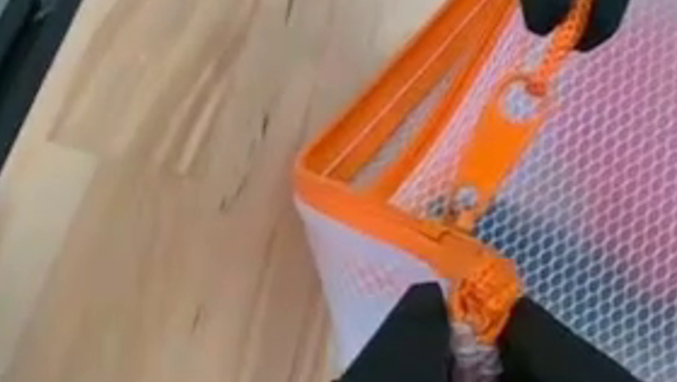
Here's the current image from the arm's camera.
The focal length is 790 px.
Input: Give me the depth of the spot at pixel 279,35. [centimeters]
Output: 27.2 cm.
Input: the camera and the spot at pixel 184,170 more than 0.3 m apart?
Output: No.
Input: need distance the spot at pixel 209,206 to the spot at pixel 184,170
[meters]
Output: 0.014 m.
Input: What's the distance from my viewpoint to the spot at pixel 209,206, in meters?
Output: 0.230 m.
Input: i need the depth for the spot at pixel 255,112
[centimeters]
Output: 25.2 cm.
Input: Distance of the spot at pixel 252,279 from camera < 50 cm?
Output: Yes.
